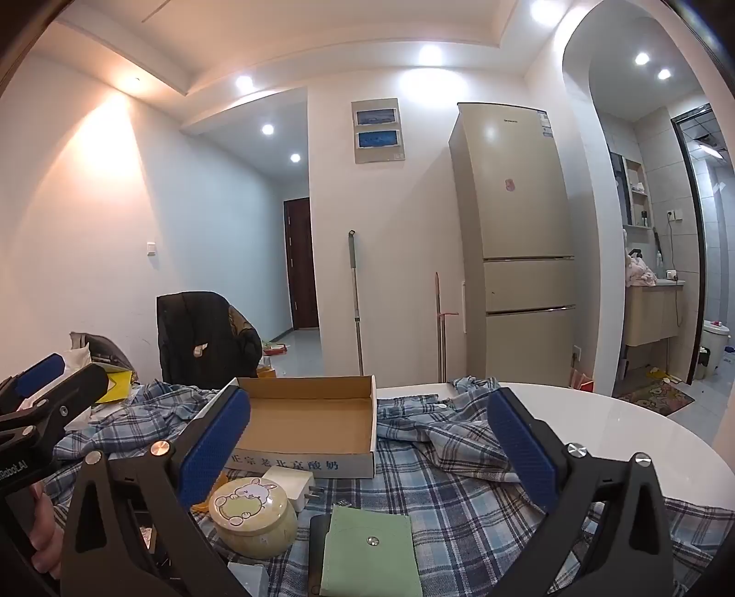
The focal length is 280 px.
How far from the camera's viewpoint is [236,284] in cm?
297.1

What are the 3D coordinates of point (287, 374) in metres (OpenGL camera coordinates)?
(-0.773, -0.659, -2.645)

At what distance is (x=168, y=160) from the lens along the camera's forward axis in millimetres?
1717

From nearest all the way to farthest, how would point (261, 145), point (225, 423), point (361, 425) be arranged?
1. point (225, 423)
2. point (361, 425)
3. point (261, 145)

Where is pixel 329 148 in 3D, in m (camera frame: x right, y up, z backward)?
(-0.250, 1.072, -1.683)

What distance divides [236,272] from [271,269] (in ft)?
3.138

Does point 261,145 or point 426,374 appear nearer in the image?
point 426,374

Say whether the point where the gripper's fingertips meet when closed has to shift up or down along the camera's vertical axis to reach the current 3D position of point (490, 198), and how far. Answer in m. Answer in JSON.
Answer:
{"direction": "up", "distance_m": 0.543}

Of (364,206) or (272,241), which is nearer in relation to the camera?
(364,206)

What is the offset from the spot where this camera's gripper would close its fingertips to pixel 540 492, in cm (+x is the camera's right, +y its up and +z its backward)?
(5.0, -1.8, 7.2)

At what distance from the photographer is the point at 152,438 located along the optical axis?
0.967 feet

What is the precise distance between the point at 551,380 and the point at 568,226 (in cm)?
80.7

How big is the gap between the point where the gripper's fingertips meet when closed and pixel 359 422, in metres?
0.272

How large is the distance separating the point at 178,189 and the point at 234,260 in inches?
45.16

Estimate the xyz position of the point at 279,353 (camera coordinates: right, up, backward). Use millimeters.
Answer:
(-1050, -567, -3303)

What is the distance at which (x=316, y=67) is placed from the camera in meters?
1.479

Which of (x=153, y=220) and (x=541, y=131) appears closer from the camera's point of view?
(x=541, y=131)

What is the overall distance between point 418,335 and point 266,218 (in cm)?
307.0

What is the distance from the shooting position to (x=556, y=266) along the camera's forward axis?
115.1 cm

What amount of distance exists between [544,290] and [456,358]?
737 mm

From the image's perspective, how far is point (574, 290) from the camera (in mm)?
1156

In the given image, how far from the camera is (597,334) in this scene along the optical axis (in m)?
1.226

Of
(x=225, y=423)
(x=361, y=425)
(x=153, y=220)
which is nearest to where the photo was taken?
(x=225, y=423)

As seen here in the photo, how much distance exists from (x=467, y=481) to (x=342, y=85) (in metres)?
2.274

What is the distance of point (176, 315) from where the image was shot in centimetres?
132.4

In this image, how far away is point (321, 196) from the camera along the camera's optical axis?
173.5 cm

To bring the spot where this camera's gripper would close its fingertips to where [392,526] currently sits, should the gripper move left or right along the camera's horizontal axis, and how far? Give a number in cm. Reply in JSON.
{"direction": "right", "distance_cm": 2.1}
